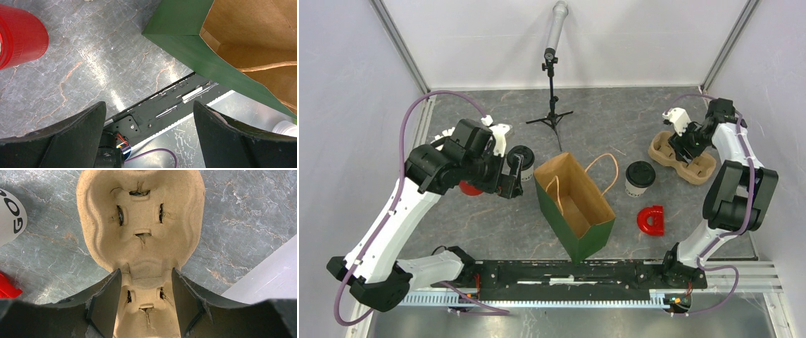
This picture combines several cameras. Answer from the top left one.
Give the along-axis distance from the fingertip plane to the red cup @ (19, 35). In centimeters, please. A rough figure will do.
12 cm
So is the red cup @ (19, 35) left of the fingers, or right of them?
Left
